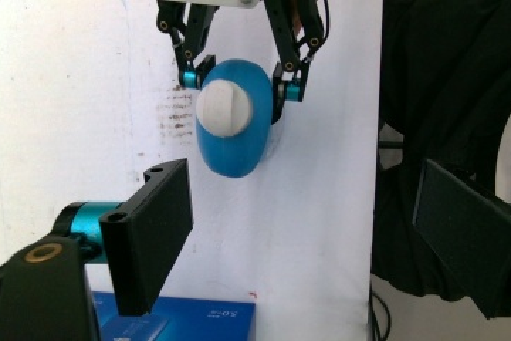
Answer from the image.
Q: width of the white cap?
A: 3.3 centimetres
